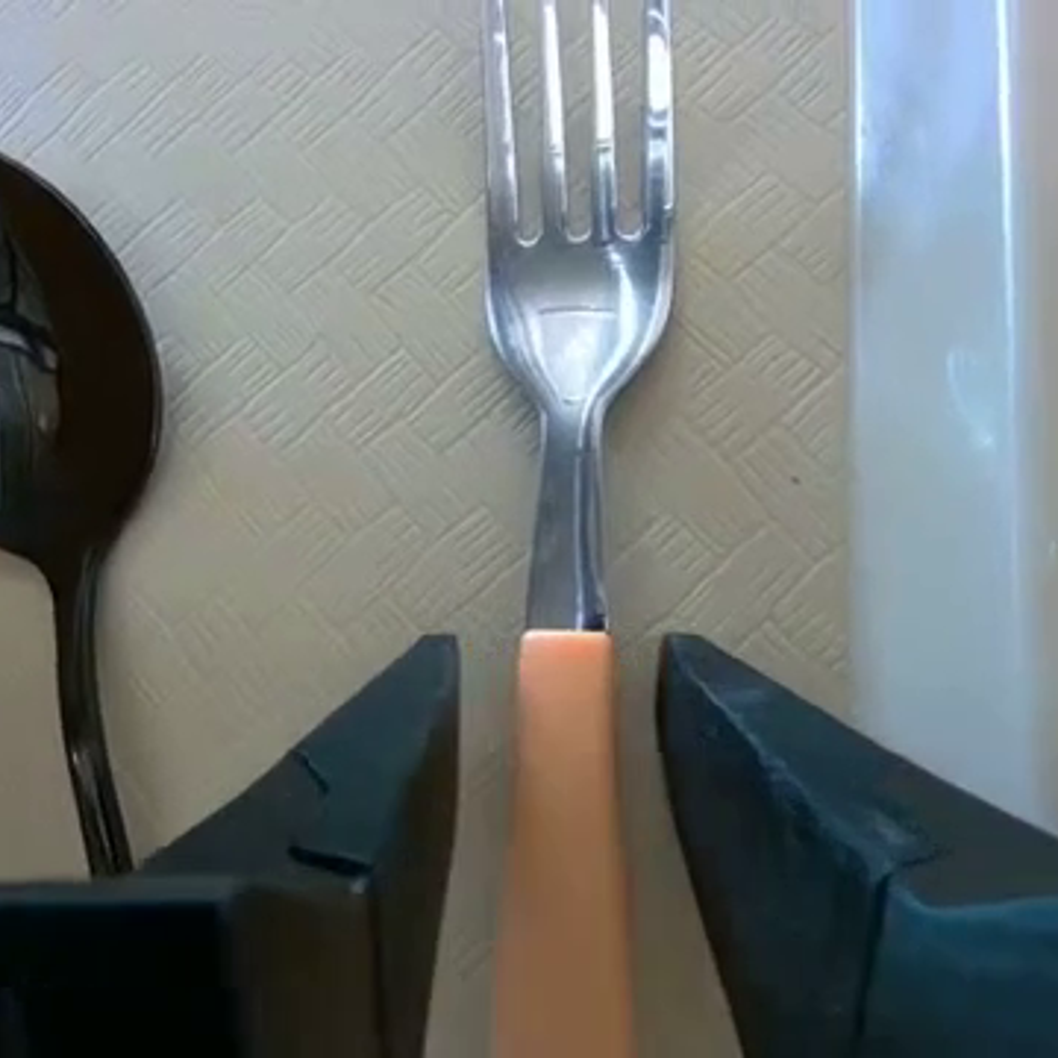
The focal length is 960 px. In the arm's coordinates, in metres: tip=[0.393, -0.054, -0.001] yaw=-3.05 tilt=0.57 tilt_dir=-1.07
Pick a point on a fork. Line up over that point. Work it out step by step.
Fork: at (577, 283)
Going straight down, the gripper lands at: (585, 683)
Gap right in the picture ≈ 0.000 m
Gap up in the picture ≈ 0.049 m
Picture right, in the arm's axes = (cos(yaw), sin(yaw)) = (cos(-3.05), sin(-3.05)) = (-0.996, -0.091)
Picture up, in the arm's axes = (-sin(yaw), cos(yaw)) = (0.091, -0.996)
Move = gap right · picture right + gap up · picture up = 0.000 · (-0.996, -0.091) + 0.049 · (0.091, -0.996) = (0.004, -0.049) m
New position = tip + move = (0.393, -0.054) + (0.004, -0.049) = (0.397, -0.103) m
Distance to move = √(0.004² + (-0.049)²) = 0.049 m
Lined up before the move (within 0.02 m)? 0.049 ≥ 0.02, so no
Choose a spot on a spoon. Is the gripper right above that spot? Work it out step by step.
Spoon: at (10, 333)
Going straight down, the gripper lands at: (585, 683)
Gap right in the picture ≈ -0.068 m
Gap up in the picture ≈ 0.042 m
Picture right, in the arm's axes = (cos(yaw), sin(yaw)) = (cos(-3.05), sin(-3.05)) = (-0.996, -0.091)
Picture up, in the arm's axes = (-sin(yaw), cos(yaw)) = (0.091, -0.996)
Move = gap right · picture right + gap up · picture up = -0.068 · (-0.996, -0.091) + 0.042 · (0.091, -0.996) = (0.072, -0.036) m
New position = tip + move = (0.393, -0.054) + (0.072, -0.036) = (0.465, -0.090) m
Distance to move = √(0.072² + (-0.036)²) = 0.080 m
Lined up (within 0.02 m)? 0.080 ≥ 0.02, so no
